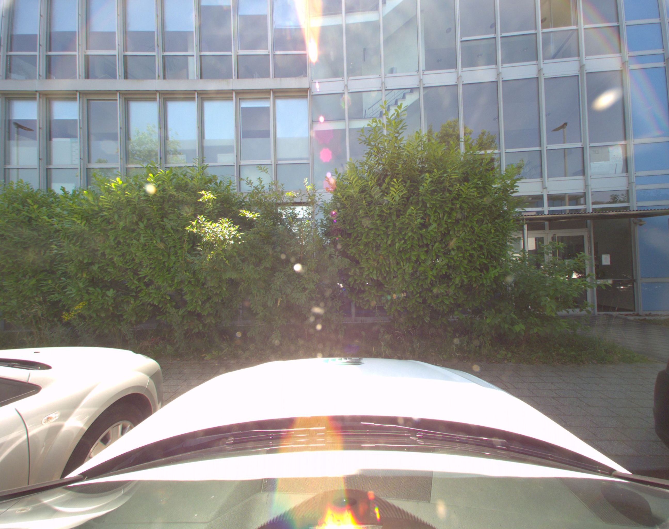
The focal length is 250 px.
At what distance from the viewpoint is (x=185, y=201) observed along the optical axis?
4067 mm

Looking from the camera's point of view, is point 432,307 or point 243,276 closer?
point 243,276

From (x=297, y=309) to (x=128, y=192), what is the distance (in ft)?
10.4

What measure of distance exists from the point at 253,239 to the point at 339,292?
1837 millimetres

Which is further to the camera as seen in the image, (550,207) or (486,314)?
(550,207)

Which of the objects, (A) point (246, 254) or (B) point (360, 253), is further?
(B) point (360, 253)

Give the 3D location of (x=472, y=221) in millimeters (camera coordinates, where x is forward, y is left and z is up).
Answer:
(3967, -2110, 650)

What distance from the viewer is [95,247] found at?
4016 mm

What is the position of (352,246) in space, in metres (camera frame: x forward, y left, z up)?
(4.13, -0.23, 0.26)

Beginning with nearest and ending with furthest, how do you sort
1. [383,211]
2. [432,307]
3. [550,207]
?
[383,211] < [432,307] < [550,207]

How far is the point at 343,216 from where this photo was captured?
13.8 ft

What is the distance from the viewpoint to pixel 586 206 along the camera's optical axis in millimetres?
8923

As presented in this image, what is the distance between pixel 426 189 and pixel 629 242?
8310 millimetres

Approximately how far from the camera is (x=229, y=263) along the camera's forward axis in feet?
11.4

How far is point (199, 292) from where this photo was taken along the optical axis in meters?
3.95

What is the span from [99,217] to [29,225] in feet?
6.42

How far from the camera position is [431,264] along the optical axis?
381 cm

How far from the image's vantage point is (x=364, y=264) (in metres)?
3.94

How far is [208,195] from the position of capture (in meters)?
3.68

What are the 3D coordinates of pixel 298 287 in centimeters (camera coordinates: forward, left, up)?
(373, 61, -36)

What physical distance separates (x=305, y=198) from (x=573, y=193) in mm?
8887

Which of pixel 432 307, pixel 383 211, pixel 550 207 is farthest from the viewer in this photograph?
pixel 550 207

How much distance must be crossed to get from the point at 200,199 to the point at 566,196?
10.6 metres
